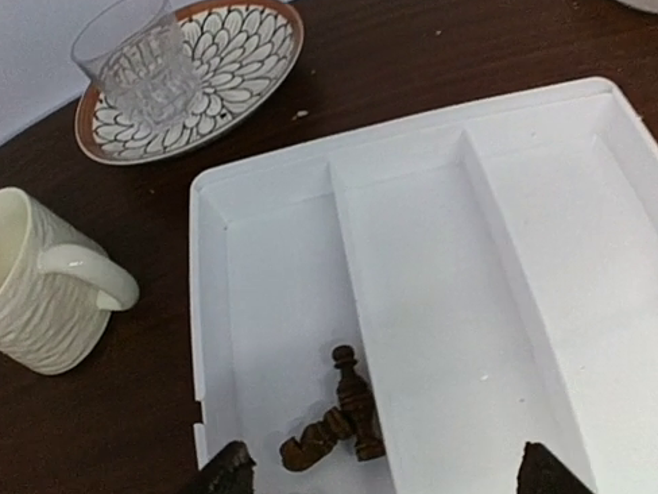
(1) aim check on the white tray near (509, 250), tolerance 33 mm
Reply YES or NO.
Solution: NO
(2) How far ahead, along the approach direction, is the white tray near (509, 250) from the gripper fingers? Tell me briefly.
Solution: About 150 mm.
